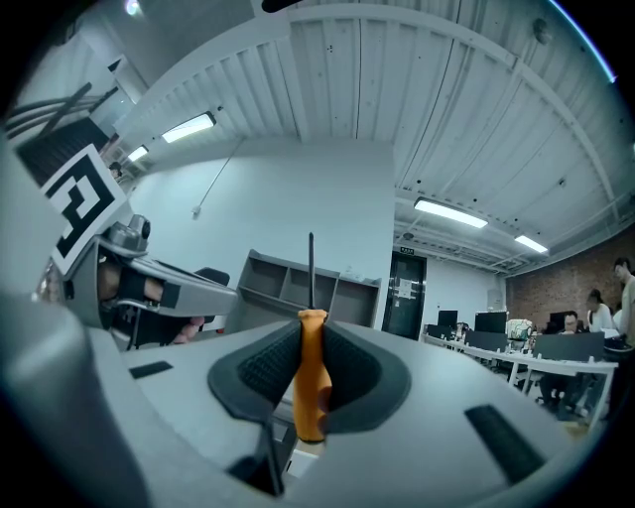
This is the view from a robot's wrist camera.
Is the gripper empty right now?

No, it's holding a tool.

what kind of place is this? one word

Office

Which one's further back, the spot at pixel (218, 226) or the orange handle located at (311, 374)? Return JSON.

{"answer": "spot at pixel (218, 226)"}

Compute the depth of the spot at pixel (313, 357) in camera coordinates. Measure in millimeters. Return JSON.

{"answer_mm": 99}

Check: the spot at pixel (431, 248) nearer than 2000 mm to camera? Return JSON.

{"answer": false}

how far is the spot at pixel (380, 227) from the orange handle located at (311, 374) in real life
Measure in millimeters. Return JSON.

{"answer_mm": 1123}

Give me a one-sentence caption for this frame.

A gripper holds a screwdriver upright in a room with desks and people in the background.

